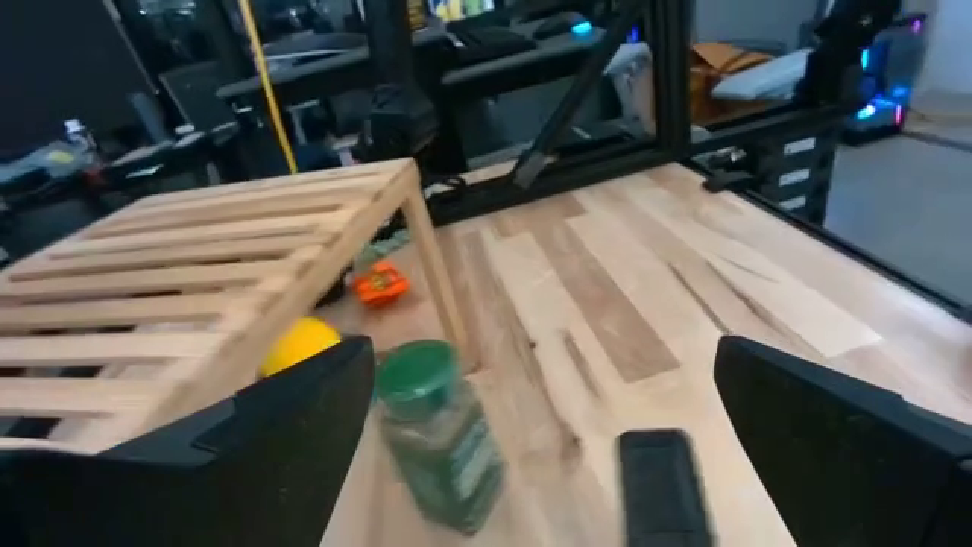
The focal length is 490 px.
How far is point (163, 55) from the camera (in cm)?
277.0
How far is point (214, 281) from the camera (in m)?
0.230
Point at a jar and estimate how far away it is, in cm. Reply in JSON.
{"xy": [436, 433], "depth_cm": 23.7}
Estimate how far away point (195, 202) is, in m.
0.375
